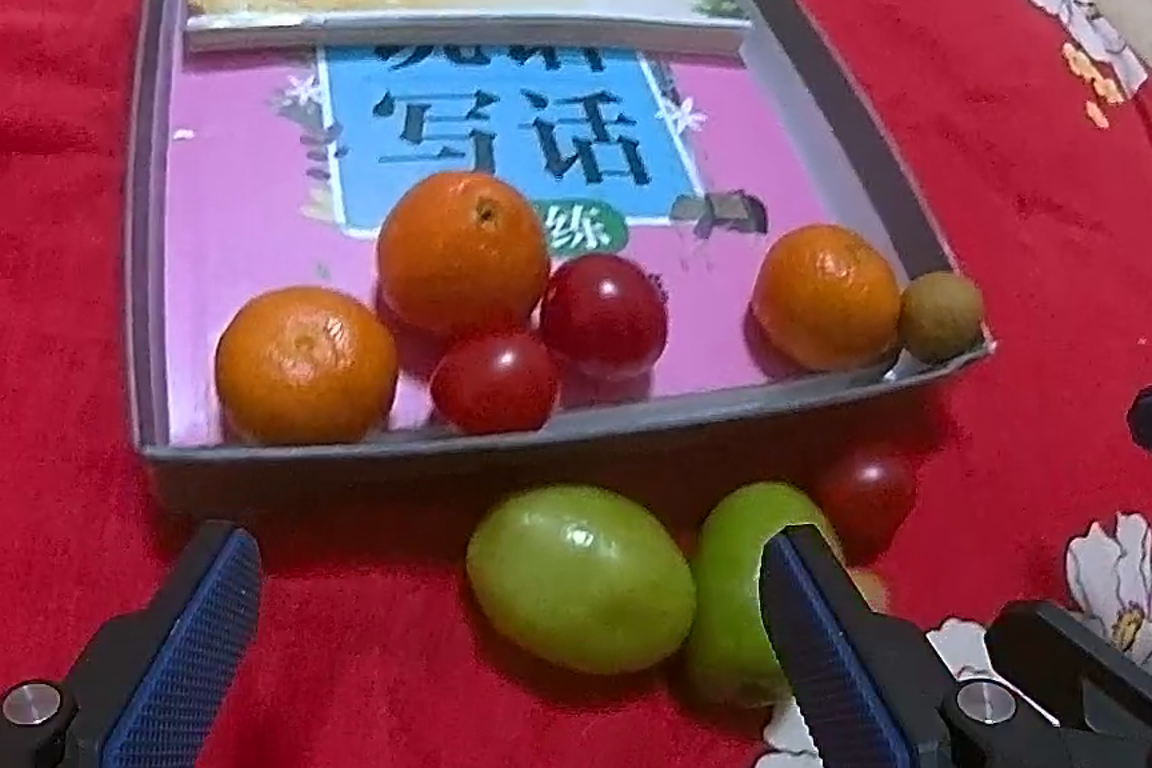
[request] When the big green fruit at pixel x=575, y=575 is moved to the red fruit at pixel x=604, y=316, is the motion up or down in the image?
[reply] up
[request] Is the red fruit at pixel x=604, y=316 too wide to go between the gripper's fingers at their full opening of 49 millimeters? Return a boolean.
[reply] false
